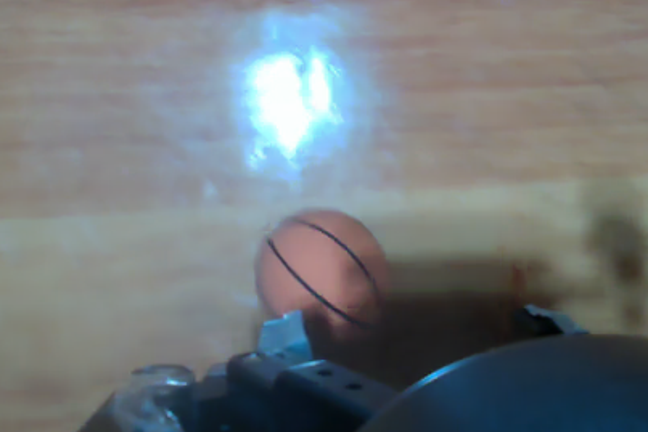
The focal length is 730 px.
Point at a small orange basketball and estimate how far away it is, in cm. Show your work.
Pixel: (322, 264)
Opposite edges: (261, 246), (385, 291)
Apparent size = sqrt((385 - 261)**2 + (291 - 246)**2) = 132 px
True size ~ 6.6 cm
Distance from the camera = focal length * true size / apparent size = 730 * 6.6 / 132 = 36.5 cm
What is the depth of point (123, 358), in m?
0.368
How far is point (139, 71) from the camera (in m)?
0.373
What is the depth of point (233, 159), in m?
0.369
